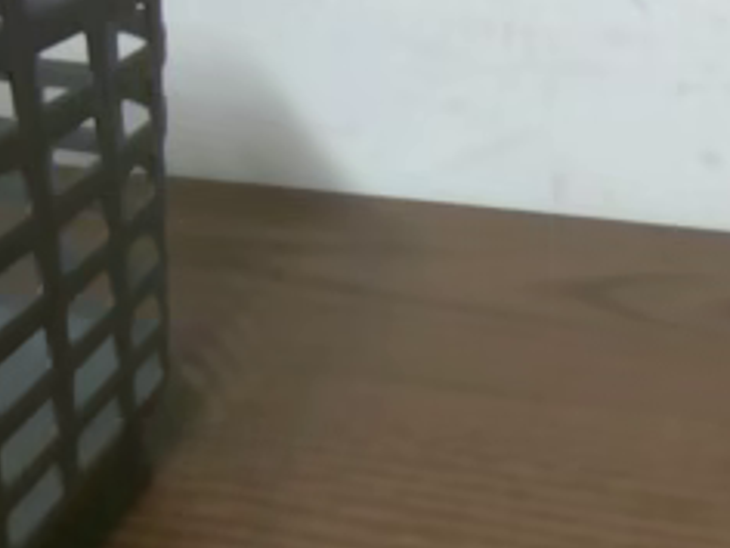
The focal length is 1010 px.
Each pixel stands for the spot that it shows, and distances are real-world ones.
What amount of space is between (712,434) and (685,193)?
0.698 ft

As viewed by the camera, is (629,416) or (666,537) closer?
(666,537)

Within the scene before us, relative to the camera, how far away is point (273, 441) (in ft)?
1.33

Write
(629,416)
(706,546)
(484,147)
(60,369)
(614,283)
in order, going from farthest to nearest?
(484,147) > (614,283) > (629,416) > (706,546) > (60,369)

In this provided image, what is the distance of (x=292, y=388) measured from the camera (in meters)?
0.44

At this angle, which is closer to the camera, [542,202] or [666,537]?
[666,537]

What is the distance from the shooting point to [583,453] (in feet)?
1.28

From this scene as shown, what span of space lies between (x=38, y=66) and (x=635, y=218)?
390 millimetres

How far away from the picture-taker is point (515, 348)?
463 mm

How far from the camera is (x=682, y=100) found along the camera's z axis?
0.55 m

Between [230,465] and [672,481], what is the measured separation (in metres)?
0.17

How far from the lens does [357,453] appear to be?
1.299ft

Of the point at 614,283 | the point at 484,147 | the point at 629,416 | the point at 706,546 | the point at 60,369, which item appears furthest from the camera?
the point at 484,147

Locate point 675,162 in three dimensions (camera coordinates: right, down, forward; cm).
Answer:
(17.8, -6.5, 56.4)

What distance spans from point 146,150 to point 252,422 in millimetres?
132

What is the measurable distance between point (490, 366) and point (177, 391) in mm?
132

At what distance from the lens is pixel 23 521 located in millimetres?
295

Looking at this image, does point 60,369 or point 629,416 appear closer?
point 60,369

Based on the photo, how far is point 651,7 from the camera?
0.53 meters

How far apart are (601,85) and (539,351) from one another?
0.589ft

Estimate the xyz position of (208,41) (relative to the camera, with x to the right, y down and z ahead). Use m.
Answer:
(-0.082, -0.128, 0.609)

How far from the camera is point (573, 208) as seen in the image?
0.59m

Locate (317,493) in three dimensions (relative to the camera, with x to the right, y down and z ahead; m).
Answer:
(-0.016, 0.080, 0.373)
